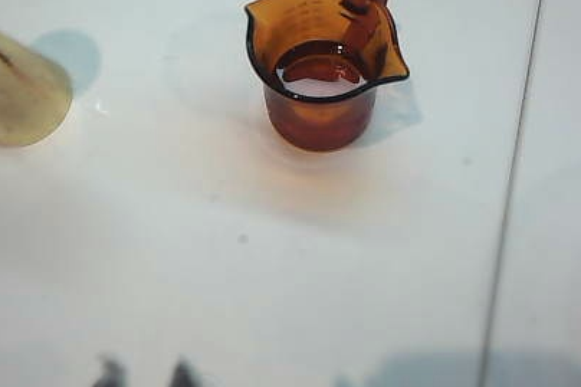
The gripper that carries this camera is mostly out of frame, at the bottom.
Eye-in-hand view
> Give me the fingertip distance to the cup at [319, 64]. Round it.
0.23 meters.
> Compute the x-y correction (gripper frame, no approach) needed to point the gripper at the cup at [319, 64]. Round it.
0.06 meters to the right, 0.06 meters down.
